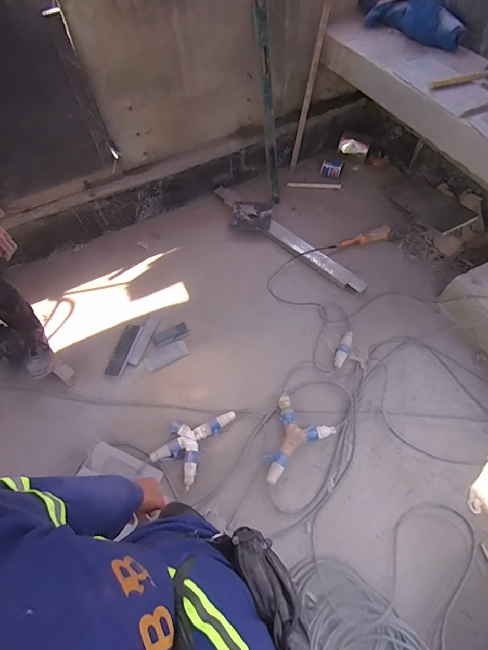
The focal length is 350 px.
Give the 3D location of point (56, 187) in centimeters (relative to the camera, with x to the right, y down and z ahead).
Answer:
(-101.7, -74.7, 189.6)

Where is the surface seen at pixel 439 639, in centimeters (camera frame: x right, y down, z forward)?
(62.6, 100.6, 111.7)

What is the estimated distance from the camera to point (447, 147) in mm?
1407

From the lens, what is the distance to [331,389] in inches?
60.82

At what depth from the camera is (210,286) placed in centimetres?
188.5

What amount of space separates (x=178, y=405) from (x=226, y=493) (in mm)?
419

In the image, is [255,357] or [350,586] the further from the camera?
[255,357]

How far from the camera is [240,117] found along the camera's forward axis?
1989mm

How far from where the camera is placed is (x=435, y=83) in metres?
1.40

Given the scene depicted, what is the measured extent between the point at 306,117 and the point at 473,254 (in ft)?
4.01

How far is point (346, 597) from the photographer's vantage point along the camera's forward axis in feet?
3.90

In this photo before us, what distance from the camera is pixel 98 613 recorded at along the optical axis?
21.5cm

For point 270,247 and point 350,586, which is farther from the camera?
point 270,247

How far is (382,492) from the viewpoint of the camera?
134.6 centimetres

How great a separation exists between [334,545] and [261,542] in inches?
37.04

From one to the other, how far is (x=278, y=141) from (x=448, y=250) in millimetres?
1155

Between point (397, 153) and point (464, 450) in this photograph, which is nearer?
point (464, 450)

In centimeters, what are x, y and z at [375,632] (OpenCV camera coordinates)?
(42.8, 99.9, 113.4)

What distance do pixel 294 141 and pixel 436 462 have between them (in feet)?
6.23

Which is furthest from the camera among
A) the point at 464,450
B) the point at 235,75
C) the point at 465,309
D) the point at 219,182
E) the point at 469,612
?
the point at 219,182

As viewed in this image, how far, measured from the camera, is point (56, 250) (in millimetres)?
1977

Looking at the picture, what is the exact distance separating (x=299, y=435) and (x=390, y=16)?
200.5 centimetres

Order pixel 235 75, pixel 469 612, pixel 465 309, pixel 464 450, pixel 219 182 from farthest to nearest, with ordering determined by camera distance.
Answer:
pixel 219 182, pixel 235 75, pixel 465 309, pixel 464 450, pixel 469 612
